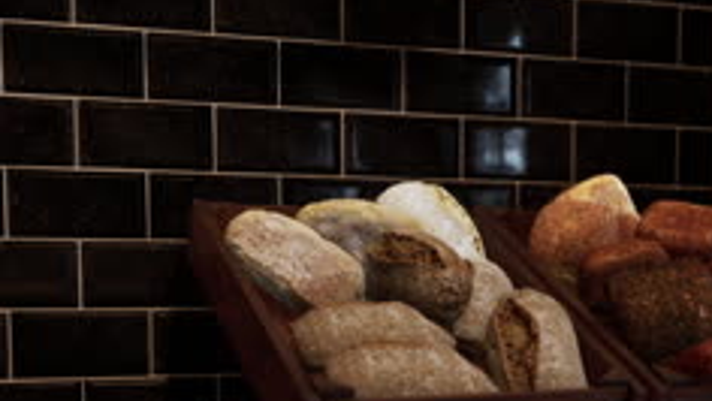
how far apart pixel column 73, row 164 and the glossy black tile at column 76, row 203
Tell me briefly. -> Around 0.04 meters.
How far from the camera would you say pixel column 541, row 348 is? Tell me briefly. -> Estimated at 1.94 meters.
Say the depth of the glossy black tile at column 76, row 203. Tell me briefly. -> It's about 2.24 meters away.
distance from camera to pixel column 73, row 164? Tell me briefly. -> Roughly 2.24 meters from the viewpoint.
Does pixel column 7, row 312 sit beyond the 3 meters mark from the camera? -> No.
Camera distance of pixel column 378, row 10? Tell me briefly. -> Approximately 2.34 meters.
